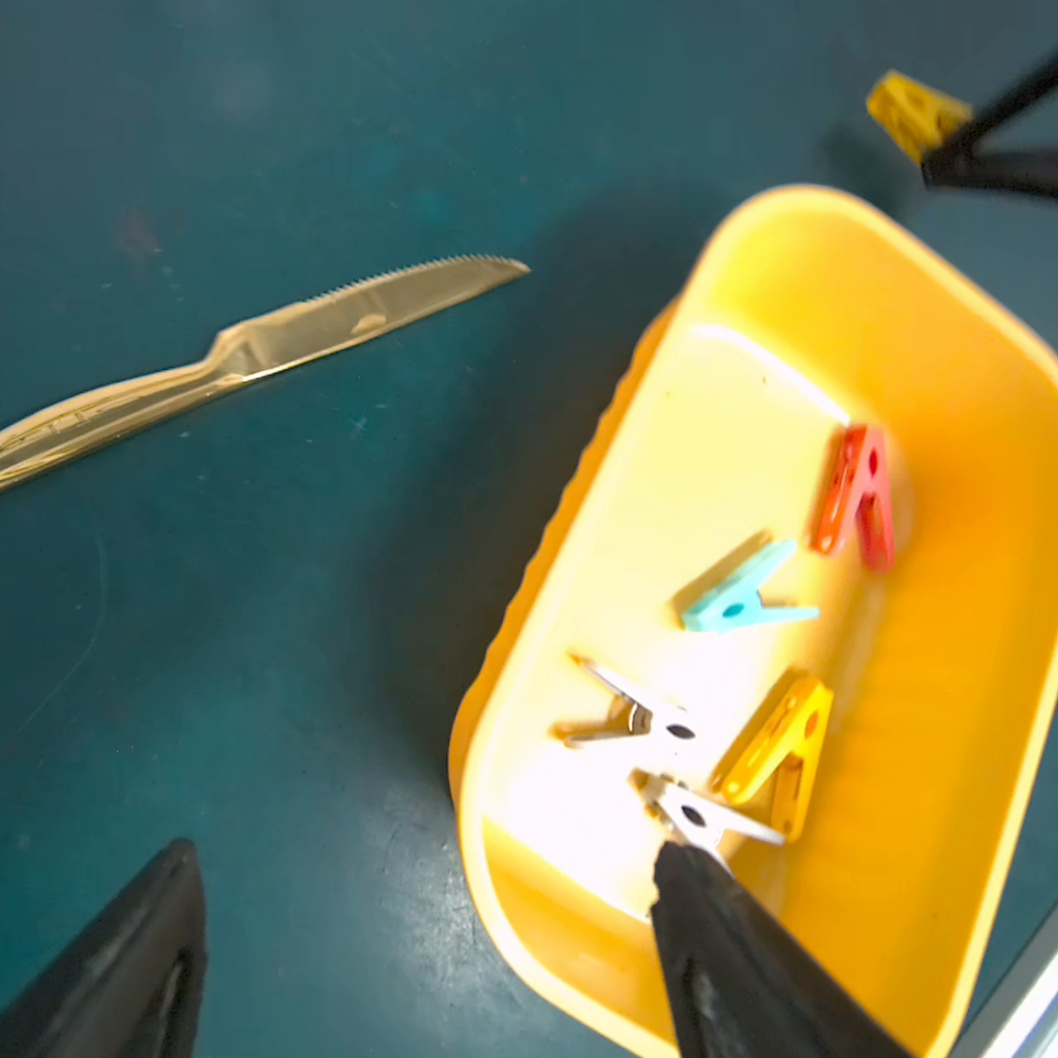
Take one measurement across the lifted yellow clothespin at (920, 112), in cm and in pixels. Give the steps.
Actual span ≈ 3.7 cm
Edge pixels: (886, 75), (943, 138)
Apparent span = sqrt((943 - 886)^2 + (138 - 75)^2) = 85 px
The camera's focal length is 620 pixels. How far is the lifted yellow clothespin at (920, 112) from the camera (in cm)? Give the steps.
Depth = focal length * actual span / apparent span = 620 * 3.7 / 85 = 27.0 cm
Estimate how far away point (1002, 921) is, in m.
0.260
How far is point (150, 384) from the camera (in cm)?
20.7
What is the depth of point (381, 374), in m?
0.226
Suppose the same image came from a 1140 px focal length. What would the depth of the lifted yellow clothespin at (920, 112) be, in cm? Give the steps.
Depth = focal length * actual span / apparent span = 1140 * 3.7 / 85 = 49.6 cm
